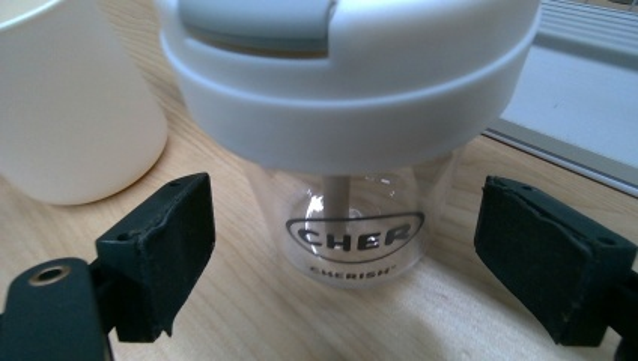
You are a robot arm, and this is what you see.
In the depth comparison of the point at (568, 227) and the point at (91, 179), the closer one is the point at (568, 227).
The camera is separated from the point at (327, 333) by 126 millimetres.
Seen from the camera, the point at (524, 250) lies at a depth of 75 millimetres.
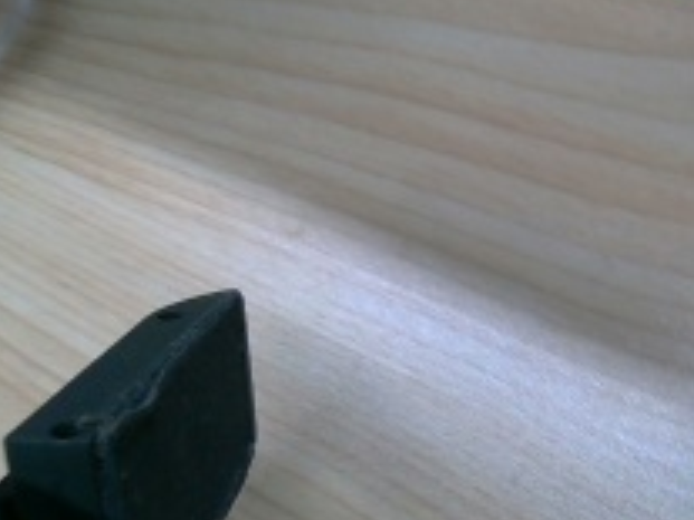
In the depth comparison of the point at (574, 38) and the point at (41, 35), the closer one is the point at (574, 38).
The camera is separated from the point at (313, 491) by 105 millimetres.
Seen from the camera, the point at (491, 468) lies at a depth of 101 millimetres.
